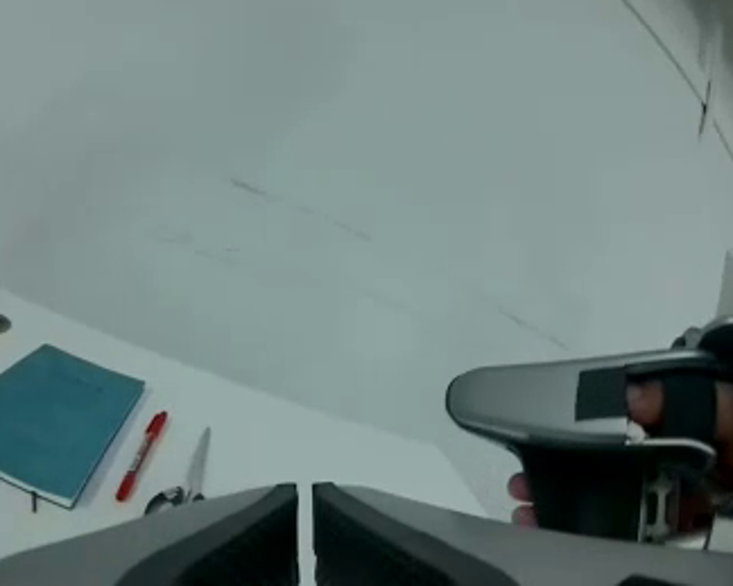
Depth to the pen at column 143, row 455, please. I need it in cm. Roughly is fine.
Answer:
28 cm.
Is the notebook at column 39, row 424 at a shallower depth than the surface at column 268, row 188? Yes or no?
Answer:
yes
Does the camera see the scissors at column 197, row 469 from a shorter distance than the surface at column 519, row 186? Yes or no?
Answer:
yes
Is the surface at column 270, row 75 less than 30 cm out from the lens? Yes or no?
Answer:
no
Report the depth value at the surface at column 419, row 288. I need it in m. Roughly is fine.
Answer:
The surface at column 419, row 288 sits about 0.79 m away.
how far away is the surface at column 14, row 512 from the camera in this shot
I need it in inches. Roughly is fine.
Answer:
Approximately 6 in.
